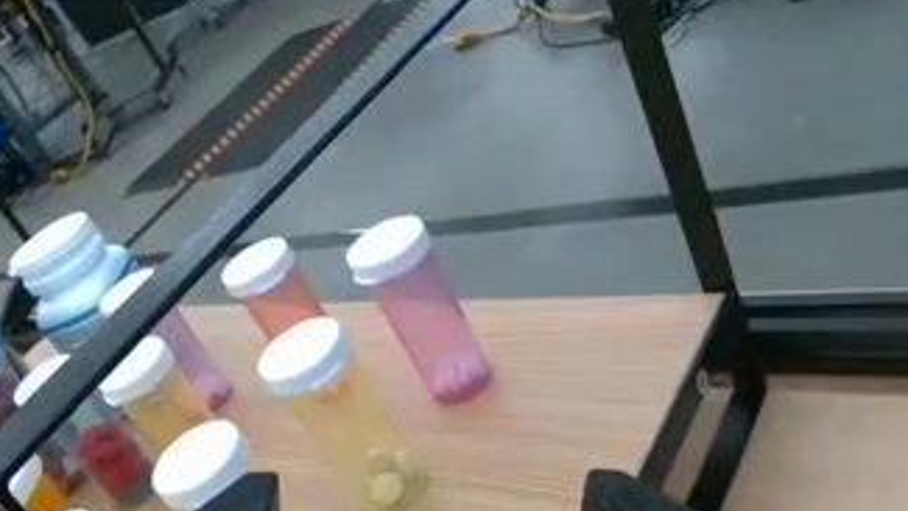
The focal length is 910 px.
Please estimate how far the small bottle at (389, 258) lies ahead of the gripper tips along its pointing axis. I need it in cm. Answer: 17.4 centimeters.
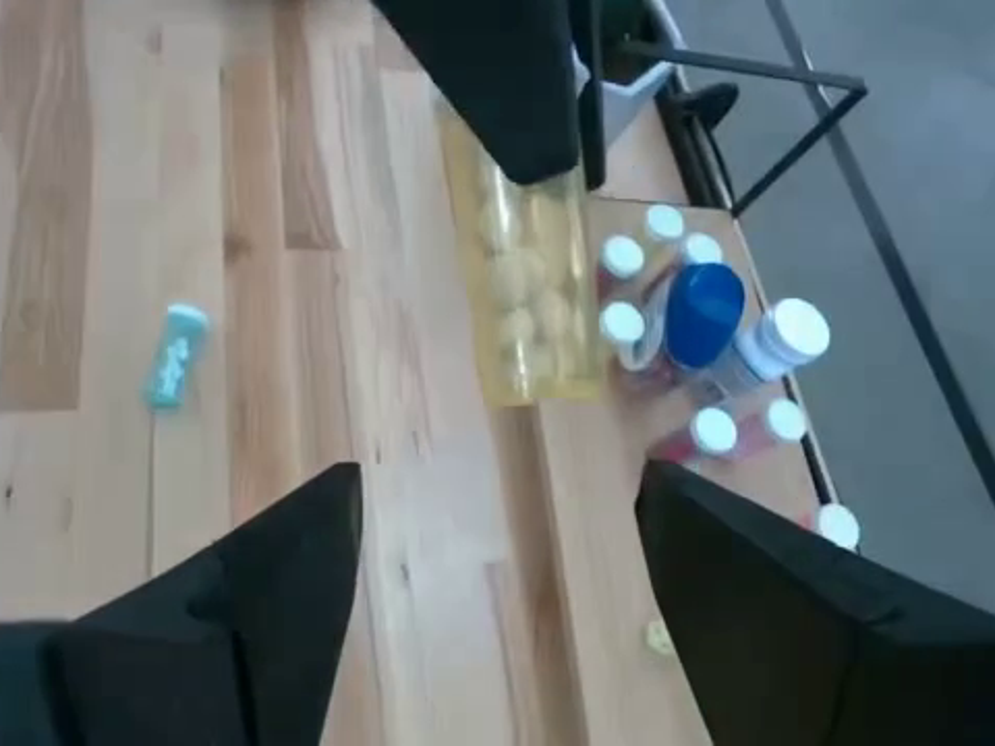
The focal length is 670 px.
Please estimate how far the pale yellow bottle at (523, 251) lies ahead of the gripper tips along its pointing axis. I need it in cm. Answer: 1.3 centimeters.
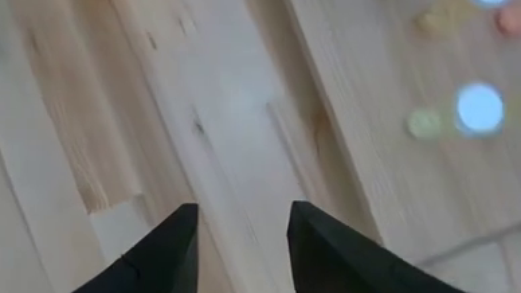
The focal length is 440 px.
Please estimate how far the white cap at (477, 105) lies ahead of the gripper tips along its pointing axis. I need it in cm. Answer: 13.4 centimeters.
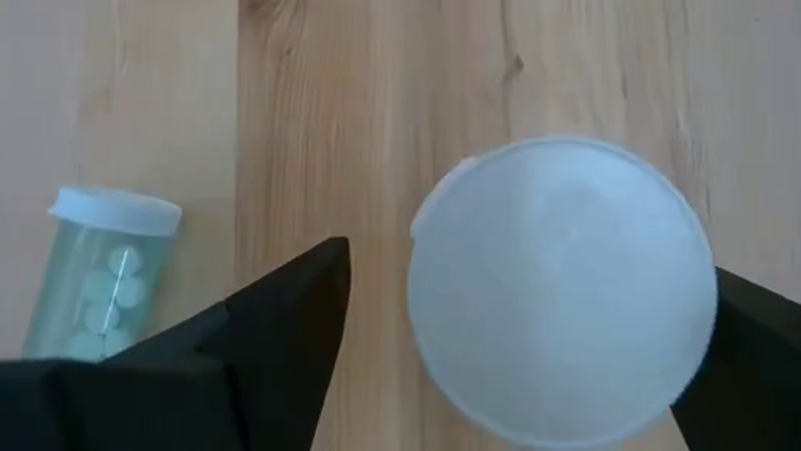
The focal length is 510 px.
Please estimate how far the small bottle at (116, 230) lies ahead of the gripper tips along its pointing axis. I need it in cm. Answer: 0.9 centimeters.
